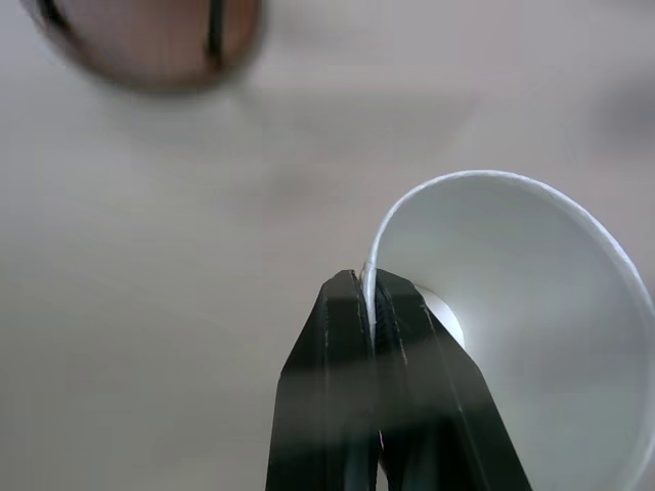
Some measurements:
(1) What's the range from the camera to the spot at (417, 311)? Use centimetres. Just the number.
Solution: 7.2
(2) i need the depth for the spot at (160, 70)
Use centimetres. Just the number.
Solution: 18.7
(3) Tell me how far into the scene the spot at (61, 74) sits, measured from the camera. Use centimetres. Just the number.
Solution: 17.4
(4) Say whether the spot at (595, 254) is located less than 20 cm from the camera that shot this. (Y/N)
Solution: Y.
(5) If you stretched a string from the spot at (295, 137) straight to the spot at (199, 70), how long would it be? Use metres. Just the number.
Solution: 0.056
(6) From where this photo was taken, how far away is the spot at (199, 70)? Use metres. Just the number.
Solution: 0.193
